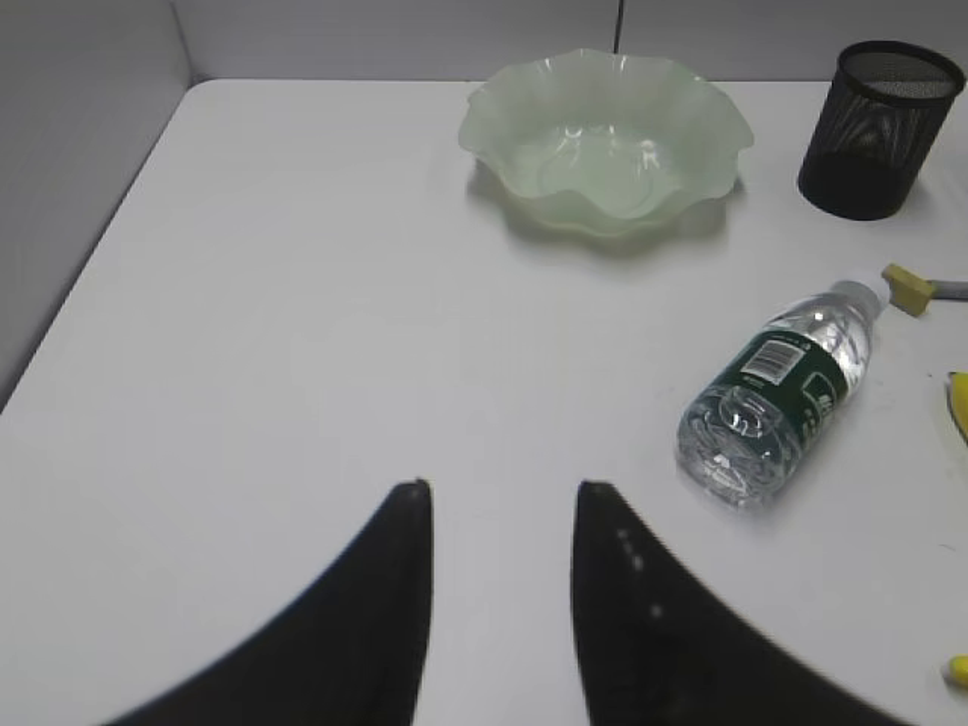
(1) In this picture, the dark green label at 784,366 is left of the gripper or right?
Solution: Right
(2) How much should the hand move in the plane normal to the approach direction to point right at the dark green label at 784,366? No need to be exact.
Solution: Right by 6 in, down by 3 in
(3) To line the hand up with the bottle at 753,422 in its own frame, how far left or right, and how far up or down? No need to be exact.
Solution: Right by 5 in, down by 4 in
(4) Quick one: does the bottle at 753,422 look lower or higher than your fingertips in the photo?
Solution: Higher
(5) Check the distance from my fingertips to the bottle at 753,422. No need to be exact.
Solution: 11 in
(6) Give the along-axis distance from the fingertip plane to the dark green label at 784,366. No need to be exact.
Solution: 10 in
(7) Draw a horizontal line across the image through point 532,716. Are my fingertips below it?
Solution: No
